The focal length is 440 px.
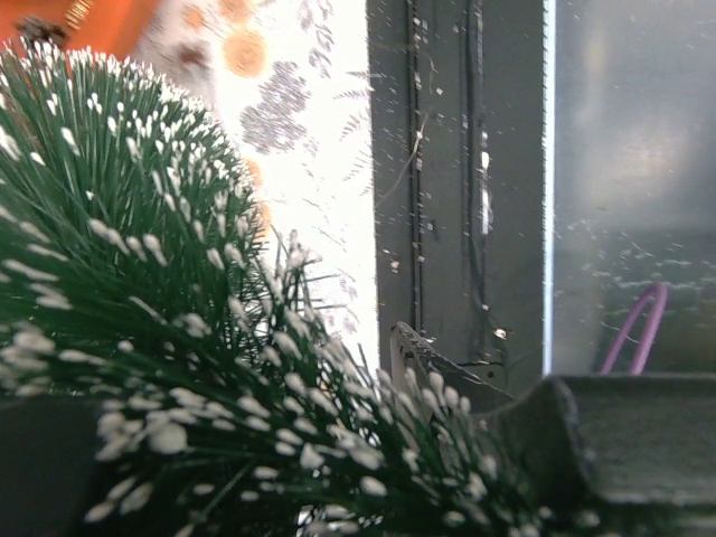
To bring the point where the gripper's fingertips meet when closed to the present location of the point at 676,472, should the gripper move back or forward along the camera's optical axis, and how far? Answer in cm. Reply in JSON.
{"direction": "back", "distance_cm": 11.9}

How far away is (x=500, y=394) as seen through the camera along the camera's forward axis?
430mm

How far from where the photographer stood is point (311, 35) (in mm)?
386

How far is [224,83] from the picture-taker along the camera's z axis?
1.267 ft

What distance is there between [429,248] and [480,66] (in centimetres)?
17.3

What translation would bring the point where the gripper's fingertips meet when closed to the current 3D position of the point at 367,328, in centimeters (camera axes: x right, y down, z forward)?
(0.9, 3.4, 27.0)

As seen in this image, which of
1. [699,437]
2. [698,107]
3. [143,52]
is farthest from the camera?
[698,107]

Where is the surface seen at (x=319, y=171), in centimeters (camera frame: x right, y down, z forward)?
(-3.7, -9.2, 40.0)

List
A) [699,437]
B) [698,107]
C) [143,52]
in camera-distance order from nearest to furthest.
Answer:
1. [699,437]
2. [143,52]
3. [698,107]

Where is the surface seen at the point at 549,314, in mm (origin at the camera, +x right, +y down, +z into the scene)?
(187, 42, 426)

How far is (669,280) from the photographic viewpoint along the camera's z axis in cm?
42.9

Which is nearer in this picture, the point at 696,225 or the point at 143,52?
the point at 143,52

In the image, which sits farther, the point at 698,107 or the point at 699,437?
the point at 698,107

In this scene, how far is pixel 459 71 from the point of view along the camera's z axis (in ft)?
1.299

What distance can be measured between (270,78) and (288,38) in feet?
0.127

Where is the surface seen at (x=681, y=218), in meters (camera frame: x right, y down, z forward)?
(0.315, -0.053, 0.422)

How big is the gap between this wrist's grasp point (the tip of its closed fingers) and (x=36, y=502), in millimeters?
121

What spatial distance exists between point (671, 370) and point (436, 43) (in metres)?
0.399

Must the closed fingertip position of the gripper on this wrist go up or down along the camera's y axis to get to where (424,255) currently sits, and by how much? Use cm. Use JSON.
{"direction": "up", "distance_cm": 3.5}

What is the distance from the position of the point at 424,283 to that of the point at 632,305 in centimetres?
21.1

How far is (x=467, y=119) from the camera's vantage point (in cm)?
40.1

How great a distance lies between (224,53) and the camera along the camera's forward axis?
383 mm

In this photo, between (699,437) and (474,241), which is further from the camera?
(474,241)

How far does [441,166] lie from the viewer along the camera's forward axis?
0.405 metres

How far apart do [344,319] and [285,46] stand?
0.253m

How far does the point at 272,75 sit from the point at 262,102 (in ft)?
0.083

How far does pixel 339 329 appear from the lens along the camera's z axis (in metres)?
0.417
